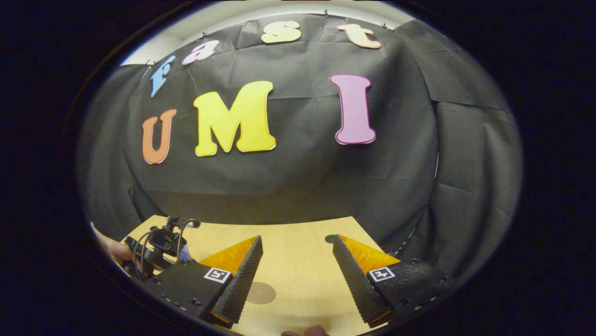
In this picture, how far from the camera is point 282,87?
0.480m
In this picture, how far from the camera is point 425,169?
0.497m
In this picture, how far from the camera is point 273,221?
0.557m
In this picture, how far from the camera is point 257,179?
0.526m
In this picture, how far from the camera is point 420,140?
0.481m
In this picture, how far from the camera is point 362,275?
0.066m
